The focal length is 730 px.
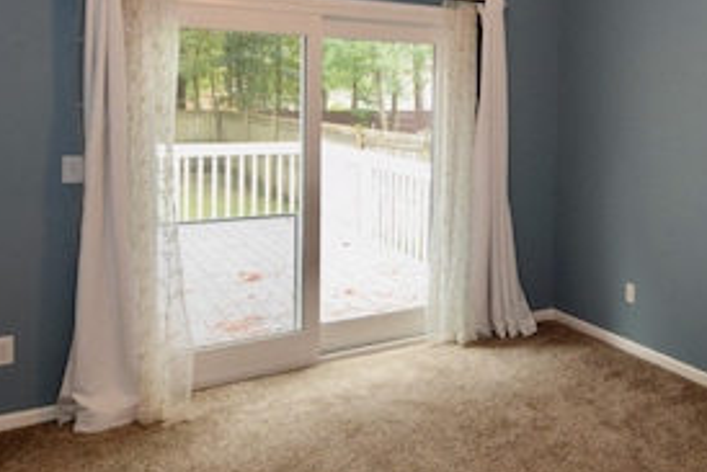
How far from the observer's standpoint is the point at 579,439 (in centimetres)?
329

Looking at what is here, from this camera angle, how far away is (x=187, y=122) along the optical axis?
150 inches

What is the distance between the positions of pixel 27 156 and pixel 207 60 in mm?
877

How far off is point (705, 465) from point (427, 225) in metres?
2.11

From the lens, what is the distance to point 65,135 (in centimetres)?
365

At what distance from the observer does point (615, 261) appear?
14.1ft

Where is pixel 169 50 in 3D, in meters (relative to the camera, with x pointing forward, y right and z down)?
(3.60, -0.83, -0.89)

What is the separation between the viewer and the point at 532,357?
14.0 ft

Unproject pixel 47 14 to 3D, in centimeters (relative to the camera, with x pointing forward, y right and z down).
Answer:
(352, -131, -101)

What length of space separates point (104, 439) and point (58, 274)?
76 centimetres

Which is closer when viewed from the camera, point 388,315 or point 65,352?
point 65,352

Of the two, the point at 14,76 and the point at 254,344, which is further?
the point at 254,344

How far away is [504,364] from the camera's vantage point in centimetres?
419

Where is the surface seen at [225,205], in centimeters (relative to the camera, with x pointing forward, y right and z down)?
(402, -62, -18)

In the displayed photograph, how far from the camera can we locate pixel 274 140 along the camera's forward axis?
13.3 ft

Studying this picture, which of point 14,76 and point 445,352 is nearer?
point 14,76

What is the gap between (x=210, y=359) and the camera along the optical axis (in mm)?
4113

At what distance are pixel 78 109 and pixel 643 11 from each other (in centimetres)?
295

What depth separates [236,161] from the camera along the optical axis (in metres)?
3.98

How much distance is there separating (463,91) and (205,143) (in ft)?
4.78

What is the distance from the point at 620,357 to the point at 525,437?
1170mm
